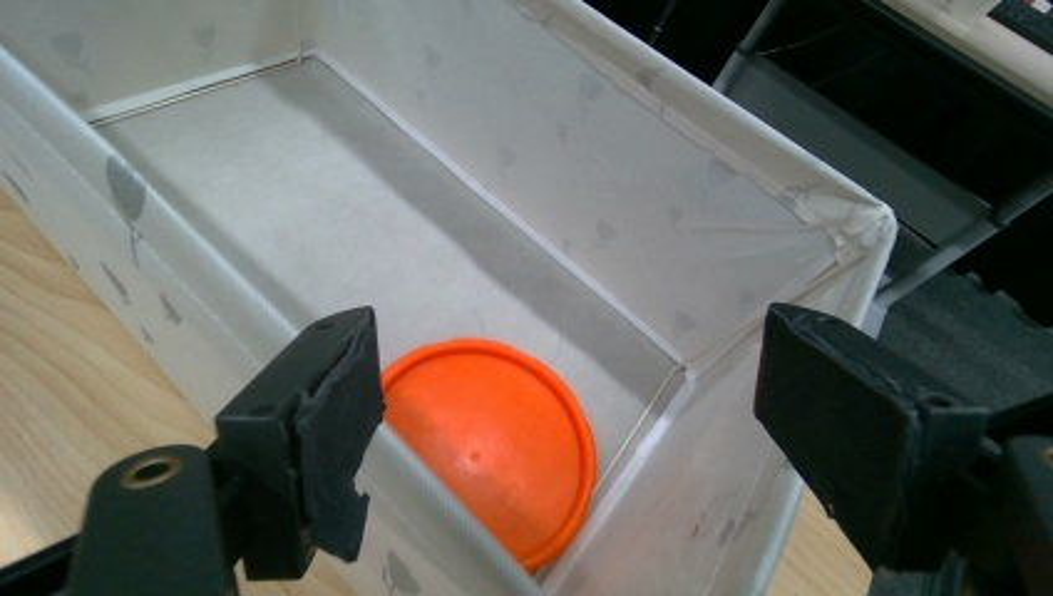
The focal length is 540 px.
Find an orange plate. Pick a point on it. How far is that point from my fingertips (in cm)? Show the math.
Where the fingertips would meet: at (568, 329), depth ≈ 11.2 cm
Orange plate: at (485, 413), depth ≈ 33.8 cm
Ahead = object depth - fingertip depth = 33.8 - 11.2 = 22.6 cm
Right of the fingertips ≈ -3.4 cm
Down from the fingertips ≈ 6.6 cm
Total distance = √(ahead² + right² + down²) = √(22.6² + (-3.4)² + 6.6²) = 23.8 cm
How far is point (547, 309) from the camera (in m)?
0.419
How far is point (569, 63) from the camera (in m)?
0.362
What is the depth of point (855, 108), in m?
1.516
